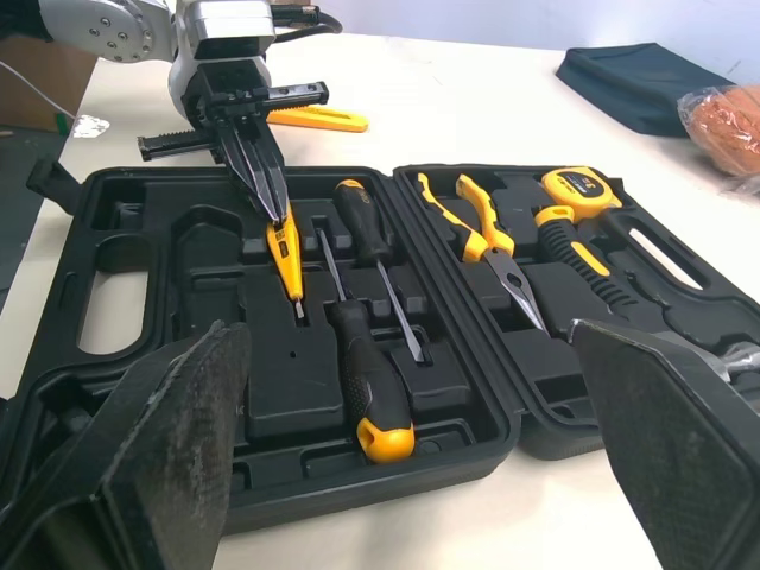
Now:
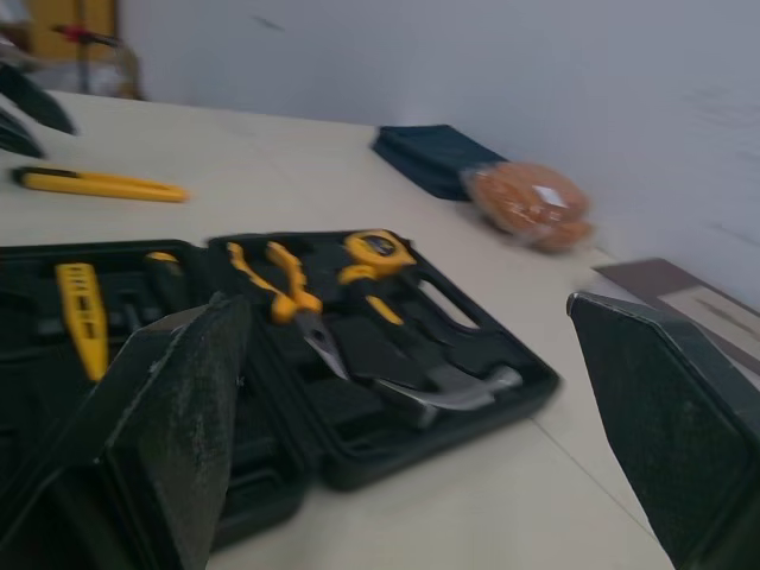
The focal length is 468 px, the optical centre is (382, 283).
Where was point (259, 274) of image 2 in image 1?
[449, 208]
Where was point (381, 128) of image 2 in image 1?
[569, 51]
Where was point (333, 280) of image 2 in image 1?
[528, 220]
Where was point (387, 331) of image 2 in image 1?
[592, 283]
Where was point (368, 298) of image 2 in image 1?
[569, 243]
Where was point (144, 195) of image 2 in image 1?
[329, 123]
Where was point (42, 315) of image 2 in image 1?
[247, 235]
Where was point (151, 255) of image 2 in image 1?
[343, 182]
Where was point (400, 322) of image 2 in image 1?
[608, 273]
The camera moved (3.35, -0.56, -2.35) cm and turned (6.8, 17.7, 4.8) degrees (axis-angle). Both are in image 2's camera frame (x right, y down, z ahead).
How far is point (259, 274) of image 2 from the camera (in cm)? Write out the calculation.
In image 1: (449, 208)
Lens distortion: small
Corrected for the turn = (449, 208) rotated by (-6.8, -17.7, -4.8) degrees = (299, 265)
Disparity in x = 299 - 259 = 40 px
Pixels from centre = 299 - 382 = -83 px
Depth = (focal length * move right - pixels from centre * move ahead) / disparity = (468 * 3.35 - (-83) * (-2.35)) / 40 = (1567.8 - 195.05) / 40 = 1372.75 / 40 = 34.3 cm
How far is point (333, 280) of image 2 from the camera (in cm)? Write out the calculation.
In image 1: (528, 220)
Lens distortion: small
Corrected for the turn = (528, 220) rotated by (-6.8, -17.7, -4.8) degrees = (375, 272)
Disparity in x = 375 - 333 = 42 px
Pixels from centre = 375 - 382 = -7 px
Depth = (focal length * move right - pixels from centre * move ahead) / disparity = (468 * 3.35 - (-7) * (-2.35)) / 42 = (1567.8 - 16.45) / 42 = 1551.35 / 42 = 36.9 cm
